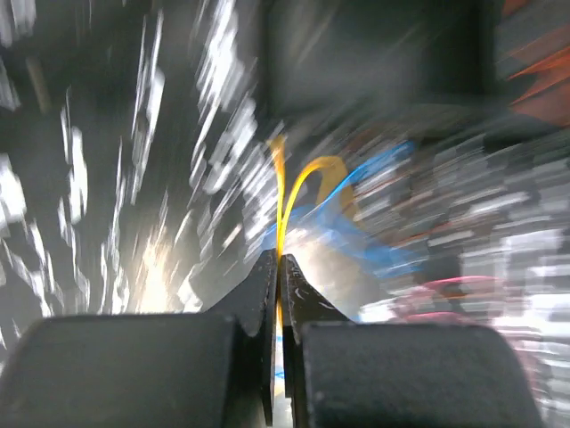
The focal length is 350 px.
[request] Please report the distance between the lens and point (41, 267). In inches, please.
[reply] That's 10.4 in.
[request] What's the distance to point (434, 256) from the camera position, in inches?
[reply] Approximately 12.1 in.
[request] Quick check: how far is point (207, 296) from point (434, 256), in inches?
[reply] I get 7.8 in.
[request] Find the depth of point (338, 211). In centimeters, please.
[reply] Somewhere near 29.6 cm.
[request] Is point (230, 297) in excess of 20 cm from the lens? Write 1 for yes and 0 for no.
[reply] 0
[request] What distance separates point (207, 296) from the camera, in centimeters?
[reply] Maybe 28.1 cm.
